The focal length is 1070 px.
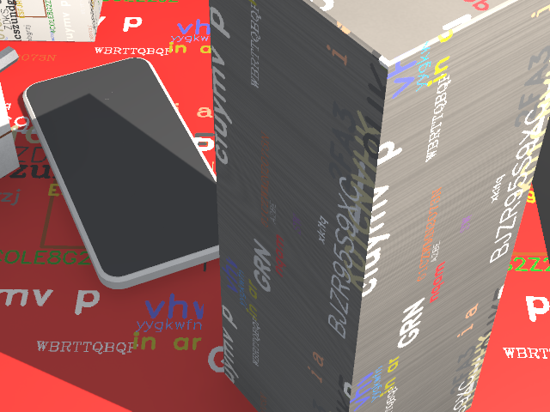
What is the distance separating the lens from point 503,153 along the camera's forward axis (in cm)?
31.4

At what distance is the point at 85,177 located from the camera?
514mm

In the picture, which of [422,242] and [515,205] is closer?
[422,242]

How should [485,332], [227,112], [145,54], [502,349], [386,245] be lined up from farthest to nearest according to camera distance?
1. [145,54]
2. [502,349]
3. [485,332]
4. [227,112]
5. [386,245]

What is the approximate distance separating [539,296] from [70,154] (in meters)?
0.233

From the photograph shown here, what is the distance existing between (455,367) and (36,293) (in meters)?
0.192

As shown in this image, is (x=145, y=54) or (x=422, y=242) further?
(x=145, y=54)

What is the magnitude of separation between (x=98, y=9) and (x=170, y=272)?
7.76 inches

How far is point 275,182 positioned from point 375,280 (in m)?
0.043

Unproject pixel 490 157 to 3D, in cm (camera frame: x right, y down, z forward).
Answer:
(6.3, -1.4, 31.1)

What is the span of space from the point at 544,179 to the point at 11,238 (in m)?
0.685

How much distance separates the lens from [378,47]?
9.96 inches

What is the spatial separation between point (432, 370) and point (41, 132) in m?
0.249

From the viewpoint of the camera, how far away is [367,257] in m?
0.300

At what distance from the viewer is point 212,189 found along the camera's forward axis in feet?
1.671

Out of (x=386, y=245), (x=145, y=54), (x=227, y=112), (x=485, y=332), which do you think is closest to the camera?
(x=386, y=245)

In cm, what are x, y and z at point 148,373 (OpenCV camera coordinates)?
(-5.3, 7.1, 44.7)

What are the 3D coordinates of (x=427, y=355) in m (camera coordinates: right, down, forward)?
(0.053, 0.053, 0.373)

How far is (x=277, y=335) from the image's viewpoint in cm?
38.0

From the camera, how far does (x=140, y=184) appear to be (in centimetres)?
51.1

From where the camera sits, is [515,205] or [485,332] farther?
[485,332]

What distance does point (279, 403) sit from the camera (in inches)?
16.13

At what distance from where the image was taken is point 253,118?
31.8 centimetres
